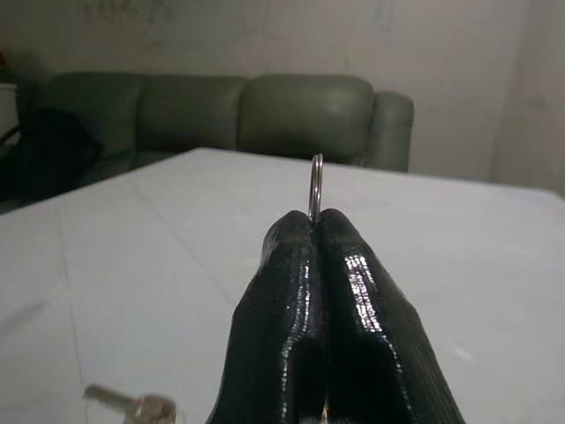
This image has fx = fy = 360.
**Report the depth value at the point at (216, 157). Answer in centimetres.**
Roughly 85.2 cm.

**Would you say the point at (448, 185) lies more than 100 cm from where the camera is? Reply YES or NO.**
NO

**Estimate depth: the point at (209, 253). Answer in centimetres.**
The point at (209, 253) sits about 36.7 cm away.

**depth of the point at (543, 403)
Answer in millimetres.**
The point at (543, 403) sits about 205 mm away.

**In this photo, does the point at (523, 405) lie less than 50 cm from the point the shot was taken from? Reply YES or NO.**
YES

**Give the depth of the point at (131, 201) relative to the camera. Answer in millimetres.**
Close to 509 mm.

